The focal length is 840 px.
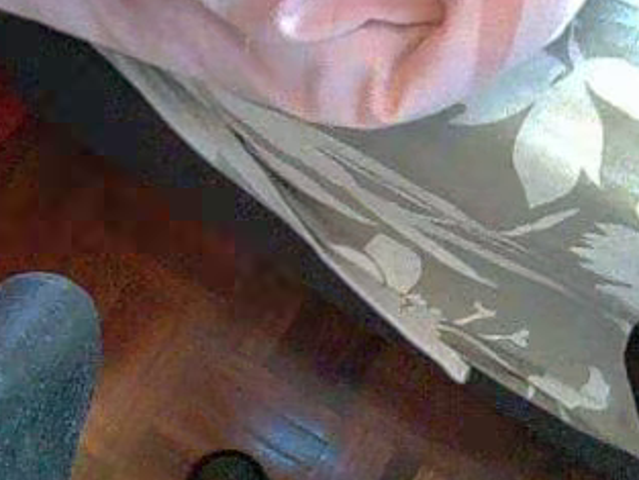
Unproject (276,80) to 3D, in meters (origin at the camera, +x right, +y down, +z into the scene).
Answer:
(-0.013, -0.047, 0.243)

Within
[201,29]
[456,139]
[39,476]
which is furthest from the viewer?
[456,139]

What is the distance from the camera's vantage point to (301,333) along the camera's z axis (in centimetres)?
65.3

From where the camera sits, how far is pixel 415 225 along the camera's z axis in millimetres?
362

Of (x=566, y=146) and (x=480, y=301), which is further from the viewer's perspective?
(x=480, y=301)

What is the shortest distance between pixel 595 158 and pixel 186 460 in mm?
448

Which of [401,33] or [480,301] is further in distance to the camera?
[480,301]

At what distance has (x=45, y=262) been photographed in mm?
635

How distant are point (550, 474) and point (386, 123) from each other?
50.6 centimetres

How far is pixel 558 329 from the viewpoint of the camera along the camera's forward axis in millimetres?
374

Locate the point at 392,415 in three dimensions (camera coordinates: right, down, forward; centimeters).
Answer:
(5.8, 14.1, 64.9)

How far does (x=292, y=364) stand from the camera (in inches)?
25.49

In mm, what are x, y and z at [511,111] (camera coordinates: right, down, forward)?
(62, -42, 269)

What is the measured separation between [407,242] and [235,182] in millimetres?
114

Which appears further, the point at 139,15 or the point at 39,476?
the point at 139,15

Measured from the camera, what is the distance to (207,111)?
0.38m

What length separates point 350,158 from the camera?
0.33 m

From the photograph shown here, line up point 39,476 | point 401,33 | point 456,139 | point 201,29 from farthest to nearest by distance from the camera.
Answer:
point 456,139
point 201,29
point 401,33
point 39,476

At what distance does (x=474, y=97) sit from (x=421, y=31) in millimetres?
51

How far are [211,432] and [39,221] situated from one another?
0.21 meters

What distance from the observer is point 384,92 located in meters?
0.23

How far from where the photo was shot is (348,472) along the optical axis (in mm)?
637

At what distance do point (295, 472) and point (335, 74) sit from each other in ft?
1.52
